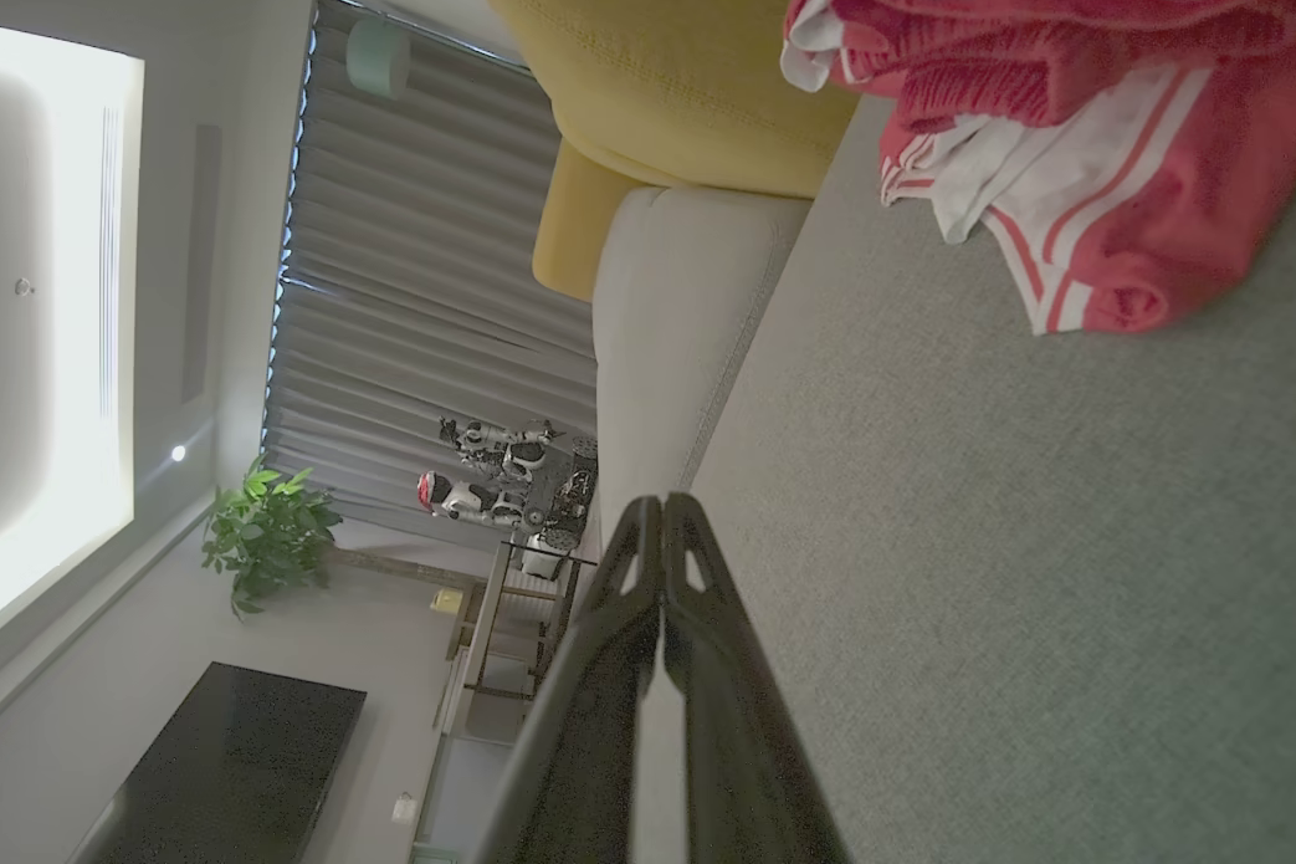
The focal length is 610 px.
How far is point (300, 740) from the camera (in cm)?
268.6
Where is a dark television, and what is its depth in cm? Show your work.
Pixel: (216, 803)
Edges: (148, 749), (316, 818)
Size in pixels = √((316 − 148)² + (818 − 749)²) = 182 px
Real size ≈ 75.1 cm
Distance from the camera = focal length × real size ÷ size in pixels = 610 × 75.1 ÷ 182 = 251.7 cm
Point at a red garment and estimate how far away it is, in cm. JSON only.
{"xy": [1000, 41], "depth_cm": 14.1}
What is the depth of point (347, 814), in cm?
254.4
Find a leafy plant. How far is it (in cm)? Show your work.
Pixel: (266, 532)
Edges: (216, 573), (331, 496)
Size in pixels = √((331 − 216)² + (573 − 496)²) = 138 px
Real size ≈ 76.1 cm
Distance from the camera = focal length × real size ÷ size in pixels = 610 × 76.1 ÷ 138 = 336.4 cm
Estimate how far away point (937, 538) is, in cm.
19.6
